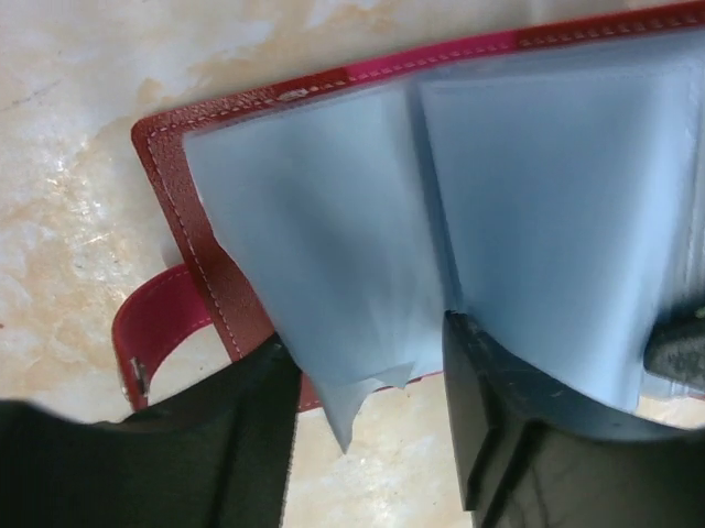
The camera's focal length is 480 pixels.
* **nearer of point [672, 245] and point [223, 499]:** Point [223, 499]
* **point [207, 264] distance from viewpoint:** 14 cm
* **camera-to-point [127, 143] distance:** 13 cm
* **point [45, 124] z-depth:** 13 cm
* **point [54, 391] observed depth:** 15 cm
